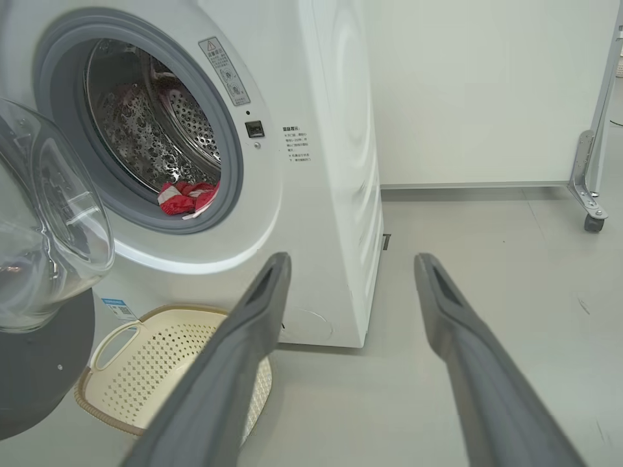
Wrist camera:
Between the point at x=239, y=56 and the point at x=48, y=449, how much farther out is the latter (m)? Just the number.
0.19
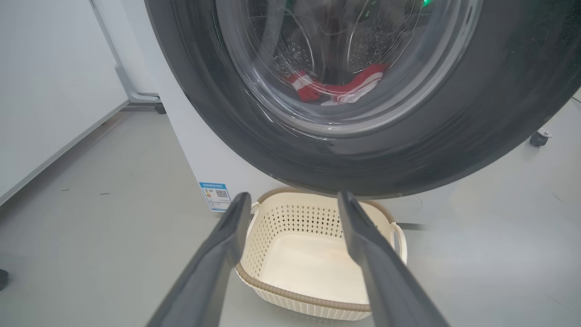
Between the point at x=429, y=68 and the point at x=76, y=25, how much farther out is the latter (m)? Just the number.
0.40
